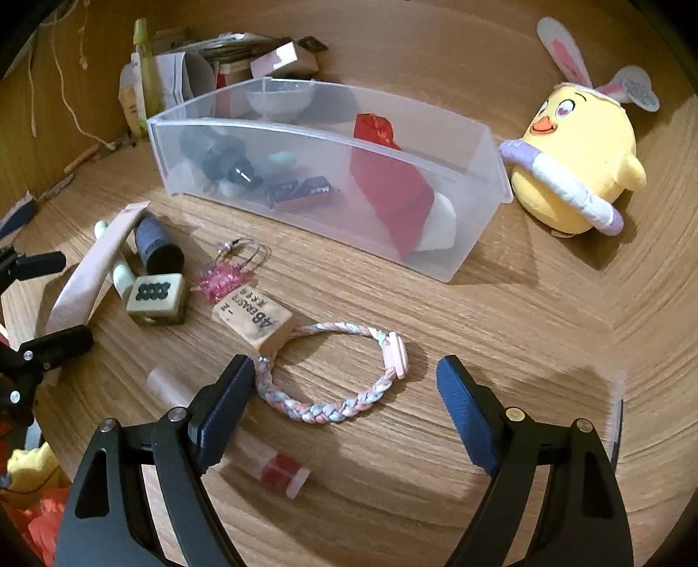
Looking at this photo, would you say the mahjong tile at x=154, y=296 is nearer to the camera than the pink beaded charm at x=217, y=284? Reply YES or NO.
YES.
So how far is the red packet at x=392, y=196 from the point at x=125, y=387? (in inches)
7.0 inches.
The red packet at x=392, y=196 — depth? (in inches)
5.3 inches.
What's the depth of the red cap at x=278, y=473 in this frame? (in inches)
3.2 inches.
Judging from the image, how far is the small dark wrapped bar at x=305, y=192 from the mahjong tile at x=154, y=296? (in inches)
4.2 inches.
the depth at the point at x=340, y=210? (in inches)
6.2 inches.
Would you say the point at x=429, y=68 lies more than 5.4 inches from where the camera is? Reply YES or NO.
YES.
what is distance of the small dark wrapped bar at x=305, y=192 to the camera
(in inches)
6.1 inches.
